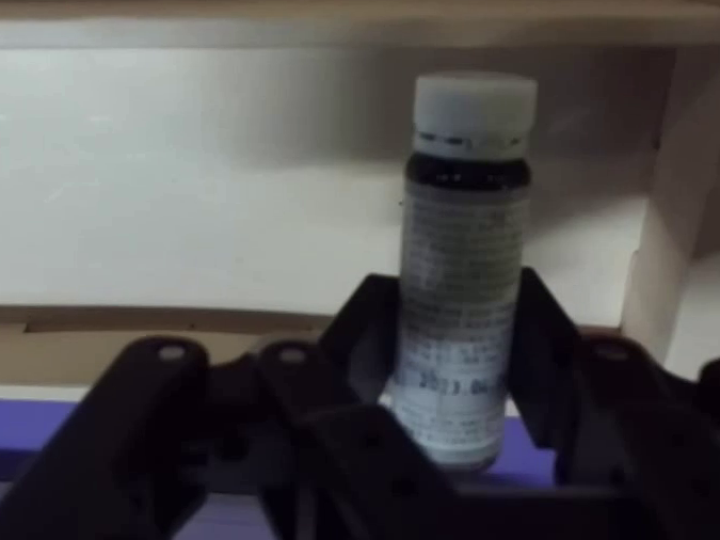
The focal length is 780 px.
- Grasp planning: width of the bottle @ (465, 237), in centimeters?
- I'd say 2 cm.
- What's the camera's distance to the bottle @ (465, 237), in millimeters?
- About 142 mm from the camera.
